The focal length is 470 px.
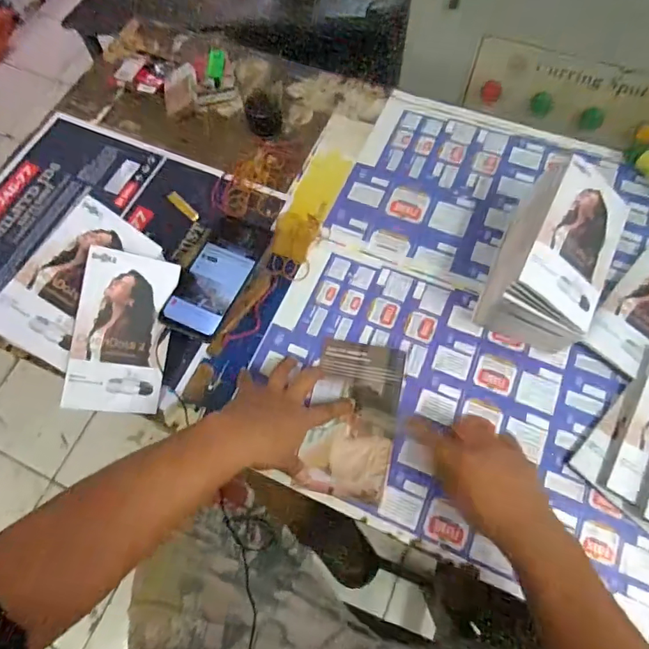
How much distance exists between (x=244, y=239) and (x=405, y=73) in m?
0.41

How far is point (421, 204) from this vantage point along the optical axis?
656 mm

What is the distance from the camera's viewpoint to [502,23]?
0.66 meters

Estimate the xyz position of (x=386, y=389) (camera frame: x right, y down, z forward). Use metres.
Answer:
(0.072, 0.076, 0.549)

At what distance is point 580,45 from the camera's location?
25.49 inches

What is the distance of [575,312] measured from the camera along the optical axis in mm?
505

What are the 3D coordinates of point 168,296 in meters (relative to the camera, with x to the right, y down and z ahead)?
(-0.184, -0.033, 0.544)

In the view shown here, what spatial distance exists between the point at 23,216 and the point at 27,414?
872 mm

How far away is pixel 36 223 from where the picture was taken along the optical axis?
65.1 cm

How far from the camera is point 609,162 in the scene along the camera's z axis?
67.1 centimetres

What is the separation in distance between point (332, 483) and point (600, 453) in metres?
0.29

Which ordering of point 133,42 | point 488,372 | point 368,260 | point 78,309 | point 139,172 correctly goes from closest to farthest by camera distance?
point 78,309 < point 488,372 < point 368,260 < point 139,172 < point 133,42

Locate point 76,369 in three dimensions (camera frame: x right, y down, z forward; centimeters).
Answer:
(-26.6, 4.8, 49.1)

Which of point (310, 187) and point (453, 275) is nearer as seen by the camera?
point (453, 275)

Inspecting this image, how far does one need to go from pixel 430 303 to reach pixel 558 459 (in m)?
0.23

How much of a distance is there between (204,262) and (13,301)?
0.20 meters

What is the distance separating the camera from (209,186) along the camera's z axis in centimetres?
67.3

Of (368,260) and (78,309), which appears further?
(368,260)

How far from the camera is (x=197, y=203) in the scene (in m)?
0.66

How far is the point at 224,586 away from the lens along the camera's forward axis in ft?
1.54

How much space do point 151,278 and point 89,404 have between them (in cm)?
15.3

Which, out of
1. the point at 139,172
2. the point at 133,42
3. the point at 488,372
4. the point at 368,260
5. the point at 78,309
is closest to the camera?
the point at 78,309

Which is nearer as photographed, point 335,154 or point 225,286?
point 225,286
